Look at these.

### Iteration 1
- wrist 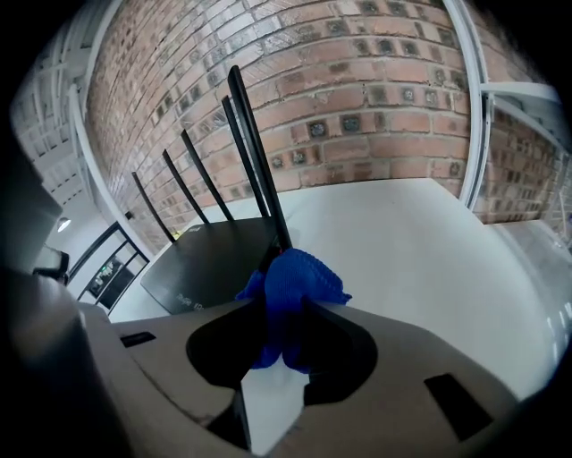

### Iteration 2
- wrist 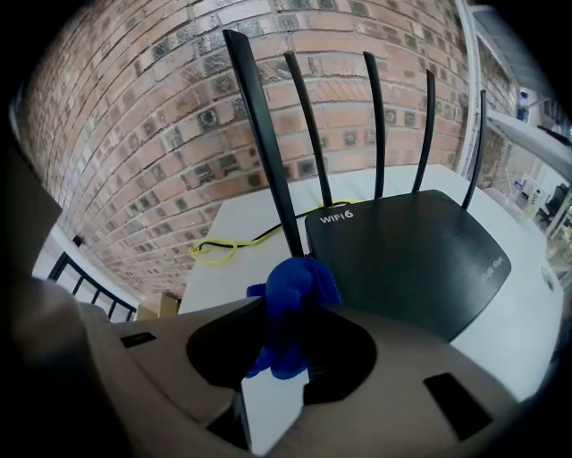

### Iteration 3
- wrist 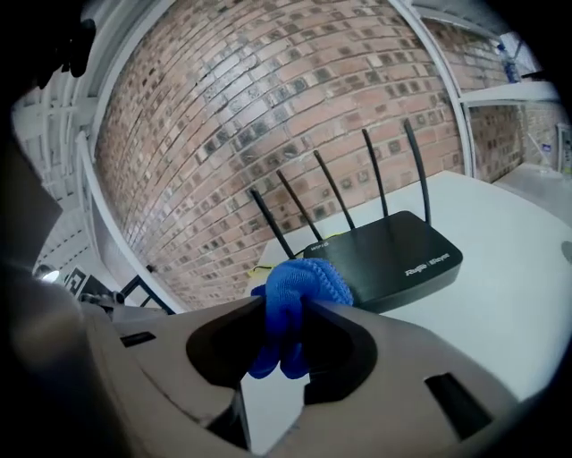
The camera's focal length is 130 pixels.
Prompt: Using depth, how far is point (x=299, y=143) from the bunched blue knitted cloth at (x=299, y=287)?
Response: Around 45.3 cm, point to point.

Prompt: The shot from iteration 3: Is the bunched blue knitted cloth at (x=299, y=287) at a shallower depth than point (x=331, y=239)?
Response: yes

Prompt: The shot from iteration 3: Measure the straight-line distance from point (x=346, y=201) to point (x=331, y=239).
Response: It comes to 24.4 cm.

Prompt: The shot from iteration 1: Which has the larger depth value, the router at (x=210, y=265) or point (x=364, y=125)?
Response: Looks like point (x=364, y=125).

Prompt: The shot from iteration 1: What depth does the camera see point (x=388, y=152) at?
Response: About 26.4 cm.

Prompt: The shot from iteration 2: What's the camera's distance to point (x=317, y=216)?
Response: About 16.6 cm from the camera.

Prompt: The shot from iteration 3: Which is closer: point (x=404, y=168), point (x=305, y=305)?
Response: It's point (x=305, y=305).

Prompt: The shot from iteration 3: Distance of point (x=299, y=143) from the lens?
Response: Estimated at 40.6 cm.

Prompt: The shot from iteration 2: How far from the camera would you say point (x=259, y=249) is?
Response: It's roughly 20.9 cm from the lens.

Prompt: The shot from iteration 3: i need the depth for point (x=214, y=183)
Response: It's about 52.0 cm away.

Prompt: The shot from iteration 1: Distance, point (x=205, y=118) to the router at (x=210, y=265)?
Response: The distance is about 45.4 cm.

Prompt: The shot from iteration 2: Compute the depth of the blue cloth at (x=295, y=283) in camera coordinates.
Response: Maybe 10.0 cm.

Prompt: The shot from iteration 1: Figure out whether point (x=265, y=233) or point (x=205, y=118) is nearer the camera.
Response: Pretty sure it's point (x=265, y=233).

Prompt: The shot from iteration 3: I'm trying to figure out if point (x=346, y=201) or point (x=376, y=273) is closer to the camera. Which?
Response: Point (x=376, y=273) is closer to the camera.

